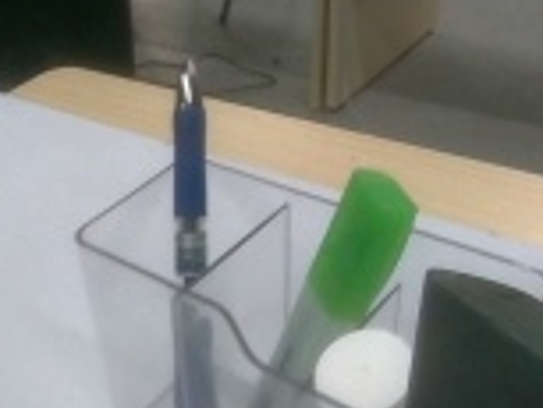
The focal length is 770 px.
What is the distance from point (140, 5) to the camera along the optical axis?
8.477ft

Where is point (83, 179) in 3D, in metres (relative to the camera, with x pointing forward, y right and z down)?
(0.462, -0.115, -0.016)

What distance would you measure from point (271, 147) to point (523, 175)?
0.493ft

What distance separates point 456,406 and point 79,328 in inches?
11.06

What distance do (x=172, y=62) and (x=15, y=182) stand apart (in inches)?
70.90

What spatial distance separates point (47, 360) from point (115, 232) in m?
0.11

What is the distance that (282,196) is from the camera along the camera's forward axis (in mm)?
267

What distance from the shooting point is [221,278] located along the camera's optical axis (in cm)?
24.4

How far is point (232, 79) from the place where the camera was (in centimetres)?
210.1

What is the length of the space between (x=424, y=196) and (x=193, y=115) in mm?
243

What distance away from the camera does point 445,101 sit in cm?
203.9

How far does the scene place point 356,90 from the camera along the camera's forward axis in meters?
2.04

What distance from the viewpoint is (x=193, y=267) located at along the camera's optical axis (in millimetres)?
273

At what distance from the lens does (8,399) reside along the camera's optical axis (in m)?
0.32

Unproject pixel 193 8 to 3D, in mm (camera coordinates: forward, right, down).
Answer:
(2542, -260, -626)

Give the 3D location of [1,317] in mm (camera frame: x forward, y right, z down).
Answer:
(358, -131, 55)

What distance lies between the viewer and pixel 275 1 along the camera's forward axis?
2538mm

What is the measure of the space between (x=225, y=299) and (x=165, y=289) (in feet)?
0.10
